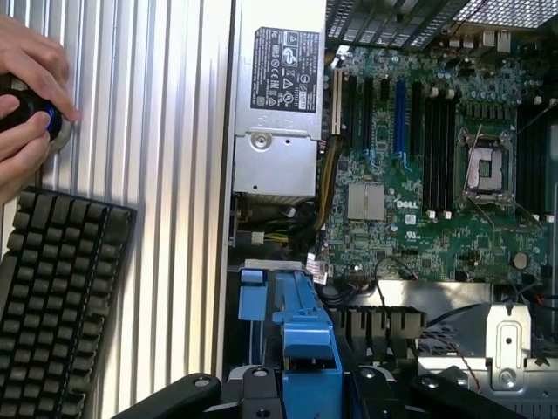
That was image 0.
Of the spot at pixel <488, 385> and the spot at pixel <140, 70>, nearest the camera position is the spot at pixel <488, 385>.
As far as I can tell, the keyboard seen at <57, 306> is 36.6 cm from the camera.
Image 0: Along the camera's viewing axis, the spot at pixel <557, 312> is 42.3 cm out.
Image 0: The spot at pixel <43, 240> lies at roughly 37.0 cm from the camera.
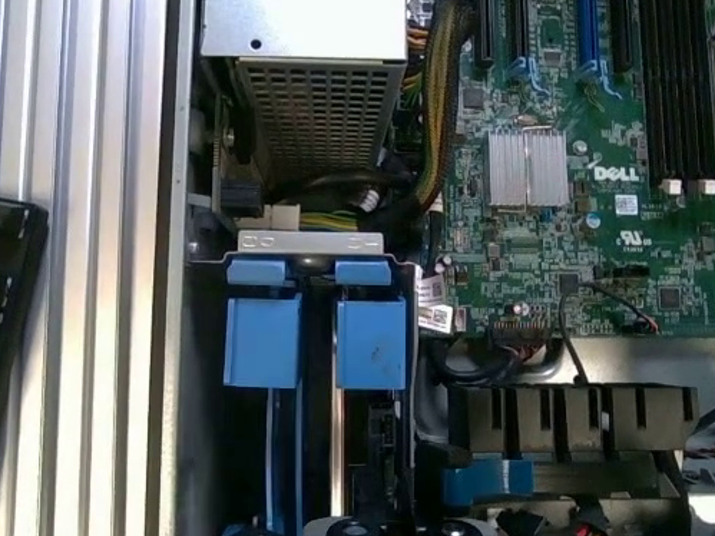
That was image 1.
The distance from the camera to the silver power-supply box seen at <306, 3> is 17.0 cm.
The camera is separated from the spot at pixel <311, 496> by 19.9 cm.
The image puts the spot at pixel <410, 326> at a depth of 17.2 cm.
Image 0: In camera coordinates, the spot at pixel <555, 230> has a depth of 42.9 cm.
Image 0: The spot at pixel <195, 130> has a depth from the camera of 42.3 cm.
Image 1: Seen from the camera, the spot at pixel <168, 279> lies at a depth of 15.4 cm.
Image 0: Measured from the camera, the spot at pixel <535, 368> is 34.1 cm away.
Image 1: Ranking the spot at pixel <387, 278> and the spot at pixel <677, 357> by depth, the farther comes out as the spot at pixel <677, 357>.
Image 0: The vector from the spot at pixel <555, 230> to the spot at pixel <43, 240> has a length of 61.1 cm.
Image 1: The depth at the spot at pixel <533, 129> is 31.4 cm.
